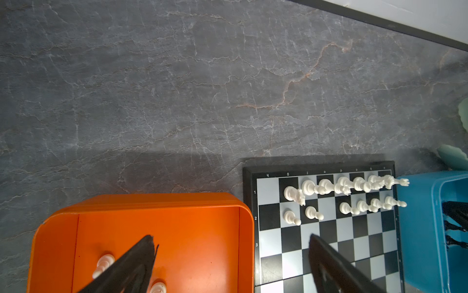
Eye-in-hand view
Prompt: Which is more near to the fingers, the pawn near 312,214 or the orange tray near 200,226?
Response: The orange tray.

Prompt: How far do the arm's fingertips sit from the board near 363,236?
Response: Roughly 10.9 inches.

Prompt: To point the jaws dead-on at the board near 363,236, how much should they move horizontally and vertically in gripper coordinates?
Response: 8.3 inches right / 5.7 inches down.

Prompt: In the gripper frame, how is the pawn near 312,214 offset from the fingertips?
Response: 4.4 inches right / 3.5 inches down / 4.0 inches forward.

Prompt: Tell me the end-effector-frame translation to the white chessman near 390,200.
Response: 10.4 inches right / 4.1 inches down / 5.6 inches forward.

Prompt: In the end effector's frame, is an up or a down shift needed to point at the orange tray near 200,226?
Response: Down.

